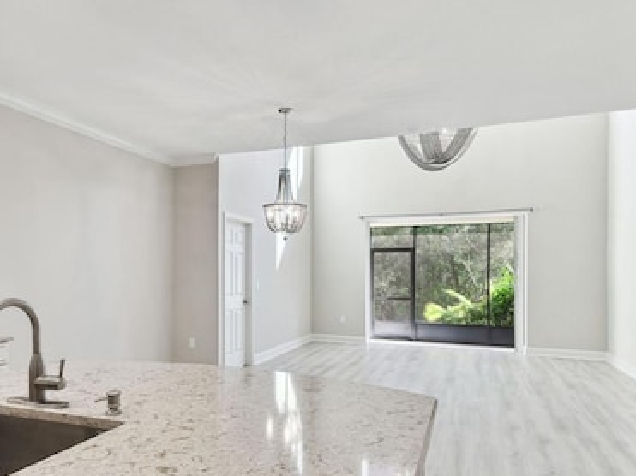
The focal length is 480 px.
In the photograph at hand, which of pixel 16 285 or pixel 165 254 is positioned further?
pixel 165 254

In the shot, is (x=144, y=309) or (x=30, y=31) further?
(x=144, y=309)

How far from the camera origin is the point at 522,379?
634 cm

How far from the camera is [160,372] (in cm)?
188

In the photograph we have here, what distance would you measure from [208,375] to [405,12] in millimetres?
2182

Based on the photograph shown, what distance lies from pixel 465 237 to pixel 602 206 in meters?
2.15

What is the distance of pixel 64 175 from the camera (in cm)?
416

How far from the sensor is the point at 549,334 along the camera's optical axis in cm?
817

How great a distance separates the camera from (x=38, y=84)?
3449 mm

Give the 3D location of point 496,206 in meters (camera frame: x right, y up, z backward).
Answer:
(2.93, 0.50, -8.60)

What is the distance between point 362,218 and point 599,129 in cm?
391

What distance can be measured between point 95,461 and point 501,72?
3.58m

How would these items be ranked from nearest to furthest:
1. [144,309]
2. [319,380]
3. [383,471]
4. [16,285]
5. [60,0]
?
[383,471], [319,380], [60,0], [16,285], [144,309]

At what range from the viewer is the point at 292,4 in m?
2.62

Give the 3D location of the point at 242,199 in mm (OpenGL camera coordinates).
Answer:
(-1054, 508, -6519)

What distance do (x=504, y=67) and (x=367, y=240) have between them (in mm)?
5892

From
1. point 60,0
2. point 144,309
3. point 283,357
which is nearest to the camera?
point 60,0

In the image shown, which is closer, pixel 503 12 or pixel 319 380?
pixel 319 380

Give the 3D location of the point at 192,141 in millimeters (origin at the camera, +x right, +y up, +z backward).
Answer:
(-1368, 1030, -5138)

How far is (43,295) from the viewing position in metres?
3.83

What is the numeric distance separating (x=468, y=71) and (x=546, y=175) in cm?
551

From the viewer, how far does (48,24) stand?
2651mm

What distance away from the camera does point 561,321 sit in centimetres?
812
